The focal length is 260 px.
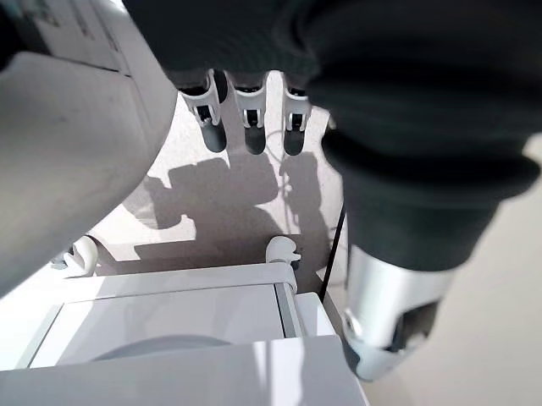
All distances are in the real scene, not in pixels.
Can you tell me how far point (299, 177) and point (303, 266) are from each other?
28.5 centimetres

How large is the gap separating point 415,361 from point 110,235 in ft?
2.683

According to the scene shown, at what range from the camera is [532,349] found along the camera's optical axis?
314 millimetres

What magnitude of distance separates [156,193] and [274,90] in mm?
409

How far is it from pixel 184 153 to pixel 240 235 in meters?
0.275

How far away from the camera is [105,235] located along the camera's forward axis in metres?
0.756

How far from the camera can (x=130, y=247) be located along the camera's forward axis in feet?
2.535

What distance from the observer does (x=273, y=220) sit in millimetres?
758

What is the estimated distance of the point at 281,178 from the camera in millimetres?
713

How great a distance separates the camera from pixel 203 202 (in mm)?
729

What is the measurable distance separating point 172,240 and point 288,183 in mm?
380

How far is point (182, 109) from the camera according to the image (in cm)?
63.9

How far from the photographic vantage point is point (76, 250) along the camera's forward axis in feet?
2.288

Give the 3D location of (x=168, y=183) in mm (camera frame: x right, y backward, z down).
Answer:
(-264, -706, -102)

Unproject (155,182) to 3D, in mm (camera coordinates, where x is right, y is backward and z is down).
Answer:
(-297, -703, -106)

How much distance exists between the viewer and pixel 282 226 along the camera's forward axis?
76.6 cm

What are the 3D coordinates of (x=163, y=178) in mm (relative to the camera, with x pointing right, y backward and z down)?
(-275, -699, -117)
